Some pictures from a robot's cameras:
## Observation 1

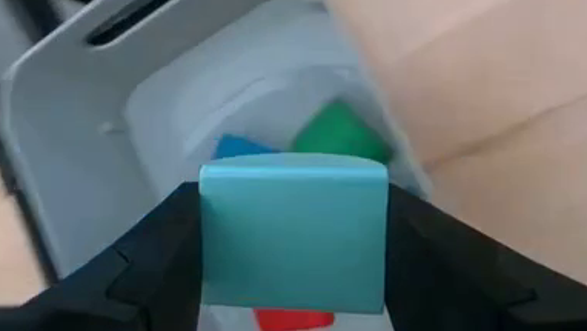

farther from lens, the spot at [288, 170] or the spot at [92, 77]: the spot at [92, 77]
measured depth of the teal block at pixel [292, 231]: 10 cm
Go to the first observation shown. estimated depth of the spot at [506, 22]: 22 cm
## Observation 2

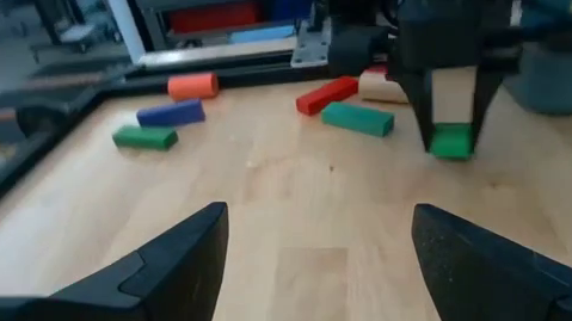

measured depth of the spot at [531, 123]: 36 cm
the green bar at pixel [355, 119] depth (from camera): 39 cm
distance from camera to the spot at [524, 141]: 34 cm
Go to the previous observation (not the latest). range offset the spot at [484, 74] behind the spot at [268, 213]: 13 cm
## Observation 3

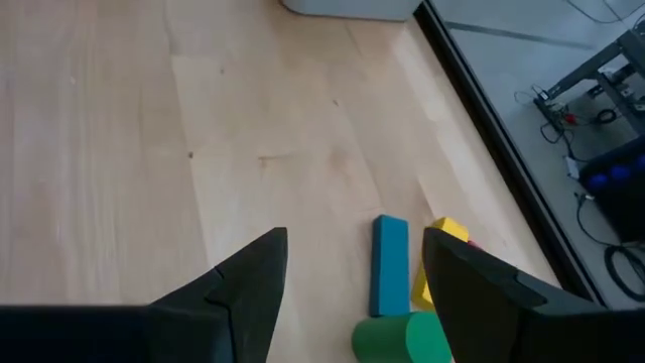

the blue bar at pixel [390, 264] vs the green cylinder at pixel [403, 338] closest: the green cylinder
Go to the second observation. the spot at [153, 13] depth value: 215 cm
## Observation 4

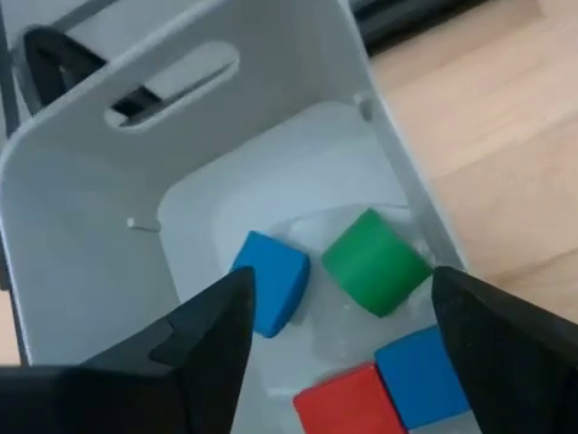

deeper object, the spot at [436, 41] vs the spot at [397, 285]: the spot at [436, 41]
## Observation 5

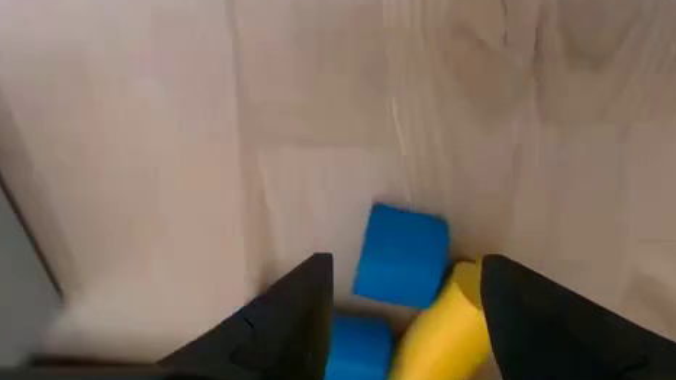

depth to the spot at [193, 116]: 17 cm
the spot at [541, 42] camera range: 14 cm
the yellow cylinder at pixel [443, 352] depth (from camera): 17 cm
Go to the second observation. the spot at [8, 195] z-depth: 40 cm
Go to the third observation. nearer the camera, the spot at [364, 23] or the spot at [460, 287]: the spot at [460, 287]
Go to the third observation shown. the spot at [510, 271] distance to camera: 7 cm
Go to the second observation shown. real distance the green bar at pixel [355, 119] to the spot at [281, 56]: 21 cm
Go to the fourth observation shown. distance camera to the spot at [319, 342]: 18 cm
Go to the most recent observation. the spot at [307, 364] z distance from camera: 8 cm
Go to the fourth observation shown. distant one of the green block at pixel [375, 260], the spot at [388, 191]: the spot at [388, 191]
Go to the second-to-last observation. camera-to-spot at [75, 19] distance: 152 cm
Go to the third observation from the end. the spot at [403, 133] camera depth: 32 cm
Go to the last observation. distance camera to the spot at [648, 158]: 15 cm
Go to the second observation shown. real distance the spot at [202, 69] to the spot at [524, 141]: 43 cm
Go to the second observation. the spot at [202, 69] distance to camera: 57 cm
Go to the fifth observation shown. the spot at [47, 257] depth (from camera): 22 cm
